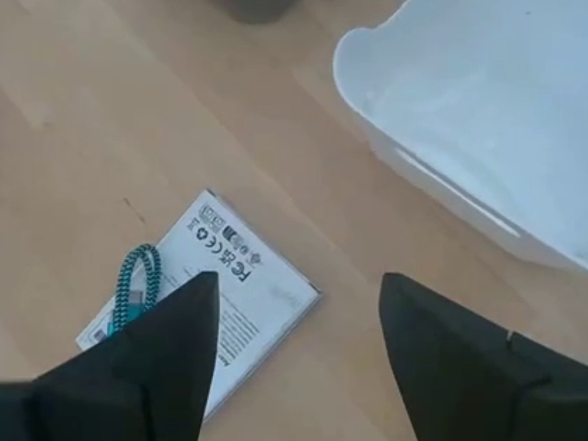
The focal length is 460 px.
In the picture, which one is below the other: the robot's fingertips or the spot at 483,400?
the spot at 483,400

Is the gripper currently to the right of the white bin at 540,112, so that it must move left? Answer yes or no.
no

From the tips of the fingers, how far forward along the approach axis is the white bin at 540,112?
13.3 cm

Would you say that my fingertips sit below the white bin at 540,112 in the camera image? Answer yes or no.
yes

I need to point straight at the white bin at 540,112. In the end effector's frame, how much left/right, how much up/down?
right by 12.9 cm and up by 2.8 cm

